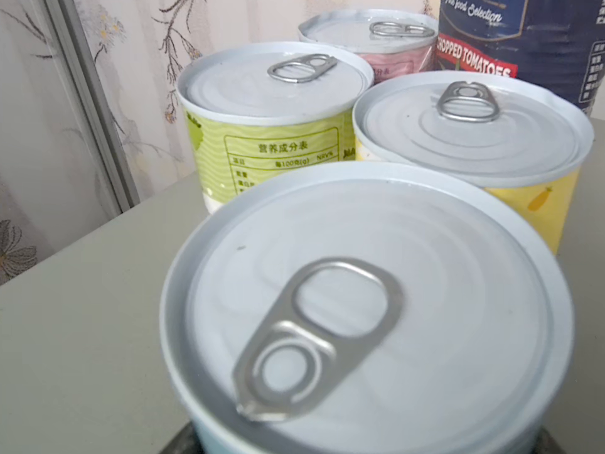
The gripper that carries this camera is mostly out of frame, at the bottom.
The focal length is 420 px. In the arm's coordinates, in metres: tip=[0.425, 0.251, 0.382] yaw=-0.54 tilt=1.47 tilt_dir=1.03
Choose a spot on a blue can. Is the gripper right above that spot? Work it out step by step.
Blue can: at (367, 338)
Spot straight below the gripper: (355, 445)
Offset right in the picture: about 0.003 m
Offset up in the picture: about -0.003 m
Picture right, in the arm's axes = (cos(yaw), sin(yaw)) = (cos(-0.54), sin(-0.54)) = (0.858, -0.514)
Picture up, in the arm's axes = (-sin(yaw), cos(yaw)) = (0.514, 0.858)
Move = offset right * picture right + offset up * picture up = 0.003 * (0.858, -0.514) + (-0.003) * (0.514, 0.858) = (0.001, -0.004) m
Target = tip + move = (0.425, 0.251) + (0.001, -0.004) = (0.426, 0.247) m
Length of the move = sqrt(0.001^2 + (-0.004)^2) = 0.004 m
Lined up (within 0.02 m)? 0.004 < 0.02, so yes
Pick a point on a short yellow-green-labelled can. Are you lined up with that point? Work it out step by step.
Short yellow-green-labelled can: at (262, 148)
Spot straight below the gripper: (355, 445)
Offset right in the picture: about -0.030 m
Offset up in the picture: about 0.078 m
Picture right, in the arm's axes = (cos(yaw), sin(yaw)) = (cos(-0.54), sin(-0.54)) = (0.858, -0.514)
Picture up, in the arm's axes = (-sin(yaw), cos(yaw)) = (0.514, 0.858)
Move = offset right * picture right + offset up * picture up = -0.030 * (0.858, -0.514) + 0.078 * (0.514, 0.858) = (0.014, 0.082) m
Target = tip + move = (0.425, 0.251) + (0.014, 0.082) = (0.439, 0.333) m
Length of the move = sqrt(0.014^2 + 0.082^2) = 0.083 m
Lined up (within 0.02 m)? 0.083 >= 0.02, so no
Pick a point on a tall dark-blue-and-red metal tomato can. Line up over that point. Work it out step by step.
Tall dark-blue-and-red metal tomato can: at (543, 5)
Spot straight below the gripper: (355, 445)
Offset right in the picture: about 0.067 m
Offset up in the picture: about 0.109 m
Picture right, in the arm's axes = (cos(yaw), sin(yaw)) = (cos(-0.54), sin(-0.54)) = (0.858, -0.514)
Picture up, in the arm's axes = (-sin(yaw), cos(yaw)) = (0.514, 0.858)
Move = offset right * picture right + offset up * picture up = 0.067 * (0.858, -0.514) + 0.109 * (0.514, 0.858) = (0.114, 0.059) m
Target = tip + move = (0.425, 0.251) + (0.114, 0.059) = (0.539, 0.310) m
Length of the move = sqrt(0.114^2 + 0.059^2) = 0.128 m
Already lined up (within 0.02 m)? 0.128 >= 0.02, so no
